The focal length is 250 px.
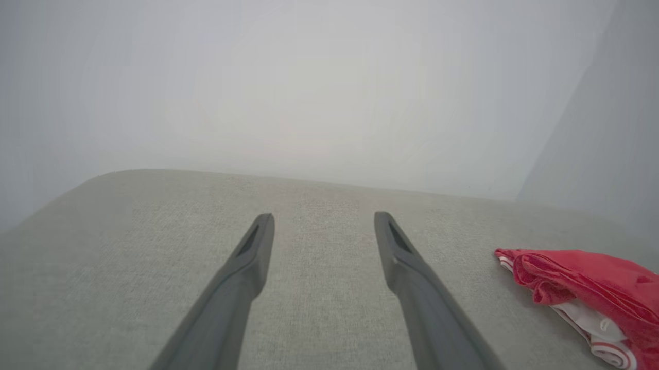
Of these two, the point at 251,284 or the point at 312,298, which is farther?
the point at 312,298

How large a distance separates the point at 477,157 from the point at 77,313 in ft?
2.605

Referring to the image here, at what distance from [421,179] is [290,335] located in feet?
1.891

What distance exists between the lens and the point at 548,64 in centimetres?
58.1

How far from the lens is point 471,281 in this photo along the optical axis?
0.898ft

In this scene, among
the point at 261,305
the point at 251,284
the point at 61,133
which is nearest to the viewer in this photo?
the point at 251,284

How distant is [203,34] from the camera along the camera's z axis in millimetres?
498

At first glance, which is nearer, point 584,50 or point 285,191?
point 285,191

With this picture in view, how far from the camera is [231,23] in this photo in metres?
0.494

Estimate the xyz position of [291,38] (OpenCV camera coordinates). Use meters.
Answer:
(-0.079, -0.284, 0.515)

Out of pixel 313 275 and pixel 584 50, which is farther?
pixel 584 50

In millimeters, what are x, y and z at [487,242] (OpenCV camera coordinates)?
(218, 92, 341)

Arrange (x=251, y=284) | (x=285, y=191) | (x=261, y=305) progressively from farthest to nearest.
(x=285, y=191) > (x=261, y=305) > (x=251, y=284)

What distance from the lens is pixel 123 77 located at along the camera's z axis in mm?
521

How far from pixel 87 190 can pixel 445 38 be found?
72.1 cm

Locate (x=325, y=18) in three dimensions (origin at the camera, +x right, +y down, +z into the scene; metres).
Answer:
(-0.009, -0.319, 0.503)

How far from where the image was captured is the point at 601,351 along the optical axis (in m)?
0.214

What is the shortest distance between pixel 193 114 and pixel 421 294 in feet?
2.049

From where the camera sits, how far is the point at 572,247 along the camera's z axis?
35.5cm

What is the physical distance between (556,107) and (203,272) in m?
0.859

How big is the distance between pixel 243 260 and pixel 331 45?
21.35 inches

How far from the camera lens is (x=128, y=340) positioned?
0.600 feet

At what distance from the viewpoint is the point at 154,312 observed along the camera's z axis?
206mm
